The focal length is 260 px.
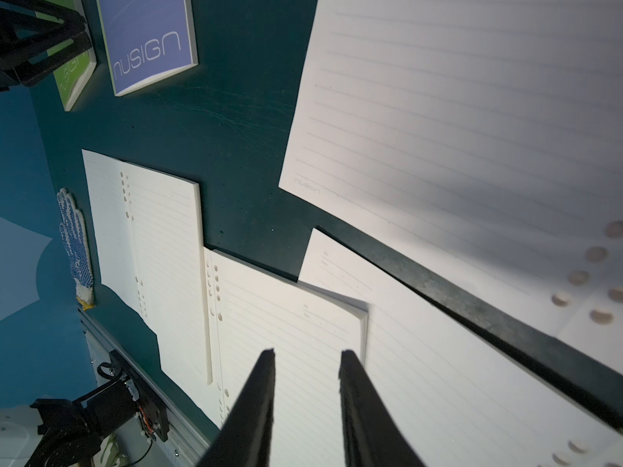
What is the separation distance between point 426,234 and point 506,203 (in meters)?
0.033

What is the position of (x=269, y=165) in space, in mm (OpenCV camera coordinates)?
(-29, -43, 175)

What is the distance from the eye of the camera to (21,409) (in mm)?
367

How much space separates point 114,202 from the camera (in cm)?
33.8

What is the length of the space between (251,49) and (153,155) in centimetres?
16.0

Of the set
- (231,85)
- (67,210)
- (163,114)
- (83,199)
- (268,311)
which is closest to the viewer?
(231,85)

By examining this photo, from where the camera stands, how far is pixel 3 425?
33.6 cm

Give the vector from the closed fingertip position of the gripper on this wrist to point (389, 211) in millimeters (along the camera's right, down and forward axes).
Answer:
(43, -58, 39)

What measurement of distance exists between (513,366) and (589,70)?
0.110m

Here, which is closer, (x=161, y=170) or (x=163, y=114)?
(x=163, y=114)

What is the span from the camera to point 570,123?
0.093 metres

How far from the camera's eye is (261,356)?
0.095m

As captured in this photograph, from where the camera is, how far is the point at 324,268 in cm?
16.8

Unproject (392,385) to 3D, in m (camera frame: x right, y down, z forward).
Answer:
(0.047, 0.083, 0.159)

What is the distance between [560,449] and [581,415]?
0.065 feet

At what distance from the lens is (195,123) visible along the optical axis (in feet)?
0.685

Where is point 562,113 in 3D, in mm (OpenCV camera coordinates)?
(87, -39, 94)

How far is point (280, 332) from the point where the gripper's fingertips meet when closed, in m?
0.111

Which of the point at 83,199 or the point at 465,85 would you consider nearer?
the point at 465,85

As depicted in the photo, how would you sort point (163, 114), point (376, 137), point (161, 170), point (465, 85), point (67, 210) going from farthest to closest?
point (67, 210), point (161, 170), point (163, 114), point (376, 137), point (465, 85)

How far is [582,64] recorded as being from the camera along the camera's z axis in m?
0.089

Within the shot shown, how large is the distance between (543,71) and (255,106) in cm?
14.3

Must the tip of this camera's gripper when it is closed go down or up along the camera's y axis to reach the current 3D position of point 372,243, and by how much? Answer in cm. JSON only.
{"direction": "up", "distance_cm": 4.3}

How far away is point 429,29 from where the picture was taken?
10.9cm

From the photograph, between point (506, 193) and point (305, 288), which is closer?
point (506, 193)

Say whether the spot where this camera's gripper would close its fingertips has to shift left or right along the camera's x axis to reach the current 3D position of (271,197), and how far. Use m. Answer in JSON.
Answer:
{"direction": "left", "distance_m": 0.024}

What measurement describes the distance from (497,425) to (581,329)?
0.059 m
